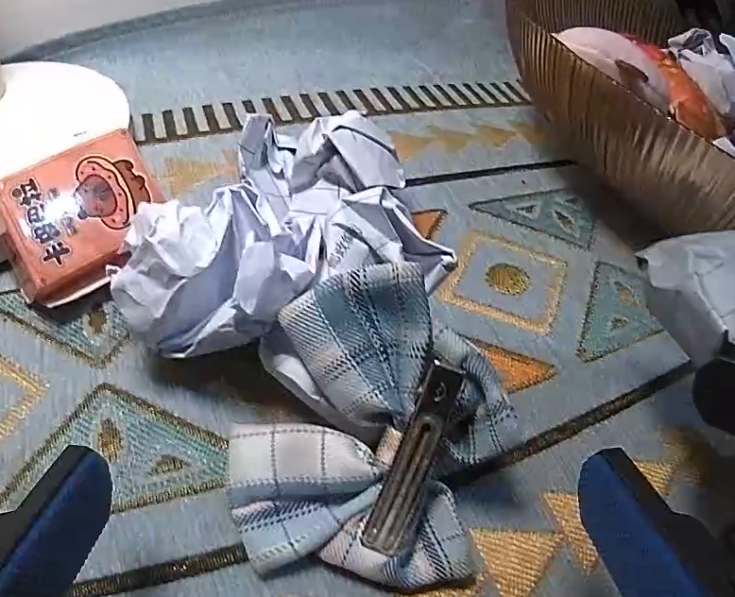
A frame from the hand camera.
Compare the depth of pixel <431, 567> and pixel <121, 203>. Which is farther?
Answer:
pixel <121, 203>
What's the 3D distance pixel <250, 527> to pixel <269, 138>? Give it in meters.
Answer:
0.149m
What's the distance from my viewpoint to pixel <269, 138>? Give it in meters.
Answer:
0.222m
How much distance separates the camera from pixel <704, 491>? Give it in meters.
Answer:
0.165m
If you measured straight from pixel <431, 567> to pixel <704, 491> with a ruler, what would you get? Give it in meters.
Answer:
0.103m
